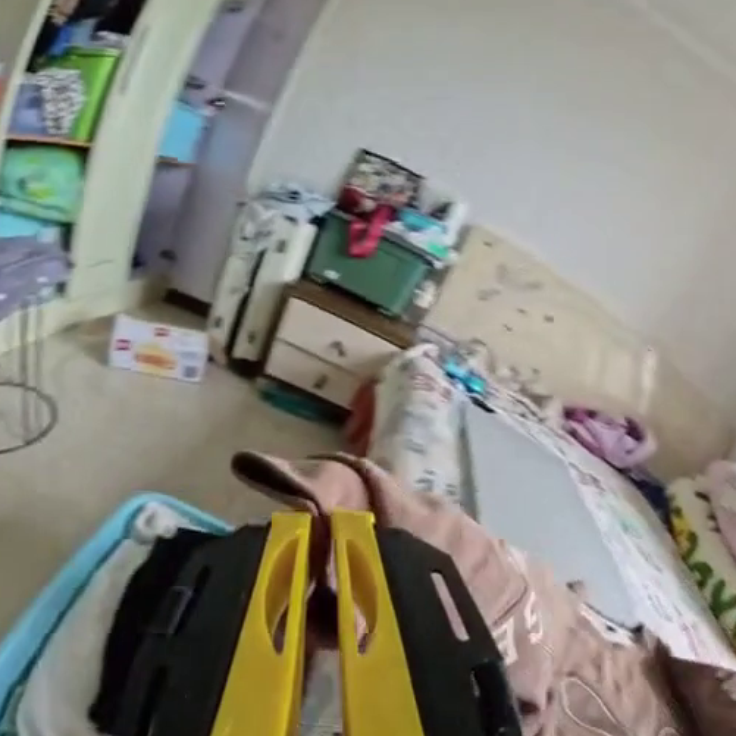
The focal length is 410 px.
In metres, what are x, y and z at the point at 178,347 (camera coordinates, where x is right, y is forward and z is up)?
(-0.998, 2.098, 0.152)

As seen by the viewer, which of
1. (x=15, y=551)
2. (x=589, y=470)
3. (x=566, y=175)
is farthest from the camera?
(x=566, y=175)

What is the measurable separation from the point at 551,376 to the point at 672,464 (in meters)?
1.102

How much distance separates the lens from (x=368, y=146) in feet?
8.947

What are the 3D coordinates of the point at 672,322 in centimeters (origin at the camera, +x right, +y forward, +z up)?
(223.1, 268.5, 49.9)

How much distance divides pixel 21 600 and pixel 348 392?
1.816 m

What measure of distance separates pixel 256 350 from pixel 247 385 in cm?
21.9

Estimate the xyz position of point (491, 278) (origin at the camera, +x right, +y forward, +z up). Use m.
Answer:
(0.816, 2.761, 0.625)

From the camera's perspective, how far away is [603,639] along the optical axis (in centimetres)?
70.3

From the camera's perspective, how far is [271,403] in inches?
92.46

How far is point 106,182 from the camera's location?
6.538 feet

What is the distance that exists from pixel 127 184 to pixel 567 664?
2912 mm

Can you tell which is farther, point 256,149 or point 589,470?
point 256,149

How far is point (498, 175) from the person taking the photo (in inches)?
105.39

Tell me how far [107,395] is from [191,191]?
1.850 metres

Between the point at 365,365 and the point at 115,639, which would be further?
the point at 365,365

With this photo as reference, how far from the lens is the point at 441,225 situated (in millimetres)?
2498

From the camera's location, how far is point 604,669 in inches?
24.16

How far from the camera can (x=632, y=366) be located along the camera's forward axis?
2.723 m

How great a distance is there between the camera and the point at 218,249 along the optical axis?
2.952 m

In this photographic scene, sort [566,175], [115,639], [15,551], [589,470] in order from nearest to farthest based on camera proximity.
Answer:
[115,639] < [15,551] < [589,470] < [566,175]

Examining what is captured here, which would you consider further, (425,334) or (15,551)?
(425,334)

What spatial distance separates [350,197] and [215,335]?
1.166 m
